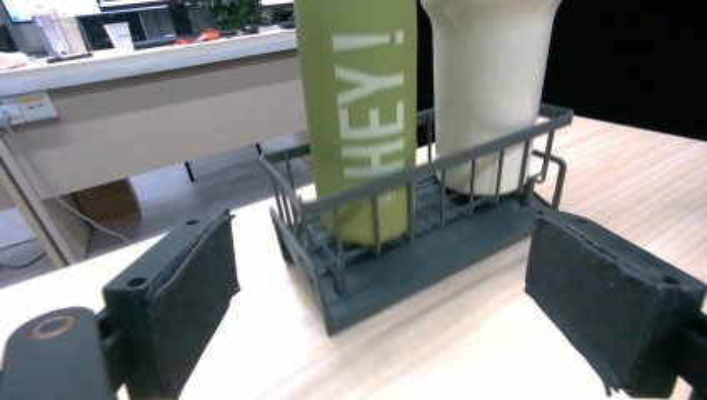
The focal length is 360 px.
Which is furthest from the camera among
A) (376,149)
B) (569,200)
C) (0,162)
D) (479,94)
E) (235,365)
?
(0,162)

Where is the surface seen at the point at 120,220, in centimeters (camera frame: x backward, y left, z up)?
(-175.9, 113.7, -10.1)

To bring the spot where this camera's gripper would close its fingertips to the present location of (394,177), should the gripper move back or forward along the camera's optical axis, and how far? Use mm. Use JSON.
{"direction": "forward", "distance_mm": 106}

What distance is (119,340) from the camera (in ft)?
0.204

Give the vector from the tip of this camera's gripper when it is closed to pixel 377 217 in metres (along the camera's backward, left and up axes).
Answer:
(-0.122, -0.006, -0.004)

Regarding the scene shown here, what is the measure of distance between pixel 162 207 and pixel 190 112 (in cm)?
69.6

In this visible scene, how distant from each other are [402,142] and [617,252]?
0.152 meters

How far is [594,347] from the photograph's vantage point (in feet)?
0.253

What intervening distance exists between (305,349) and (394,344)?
0.192ft

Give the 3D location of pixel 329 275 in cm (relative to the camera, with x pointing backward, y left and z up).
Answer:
(-26.7, 1.8, -5.6)

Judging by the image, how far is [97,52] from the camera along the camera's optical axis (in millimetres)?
1349

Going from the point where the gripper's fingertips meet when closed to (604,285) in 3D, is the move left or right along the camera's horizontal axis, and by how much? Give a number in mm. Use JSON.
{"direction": "right", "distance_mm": 42}

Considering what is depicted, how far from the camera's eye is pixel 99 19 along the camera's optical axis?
343.2cm

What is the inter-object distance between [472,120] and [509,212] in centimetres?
10.5

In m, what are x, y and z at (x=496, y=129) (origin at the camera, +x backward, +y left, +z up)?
(-0.263, -0.104, 0.052)

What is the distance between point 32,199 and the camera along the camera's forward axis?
49.34 inches

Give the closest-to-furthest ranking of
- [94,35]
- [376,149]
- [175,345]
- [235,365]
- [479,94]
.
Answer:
[175,345] → [376,149] → [235,365] → [479,94] → [94,35]

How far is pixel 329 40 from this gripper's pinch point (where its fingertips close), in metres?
0.117

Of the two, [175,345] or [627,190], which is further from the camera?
[627,190]

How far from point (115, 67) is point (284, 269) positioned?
4.111ft

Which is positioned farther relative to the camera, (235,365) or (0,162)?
(0,162)

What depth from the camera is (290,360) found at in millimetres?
232

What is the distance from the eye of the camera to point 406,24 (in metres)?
0.189

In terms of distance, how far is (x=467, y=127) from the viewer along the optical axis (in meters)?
0.270

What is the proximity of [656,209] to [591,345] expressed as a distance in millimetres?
351

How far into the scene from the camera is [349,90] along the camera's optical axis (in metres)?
0.195

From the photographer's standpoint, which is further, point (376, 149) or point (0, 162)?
point (0, 162)
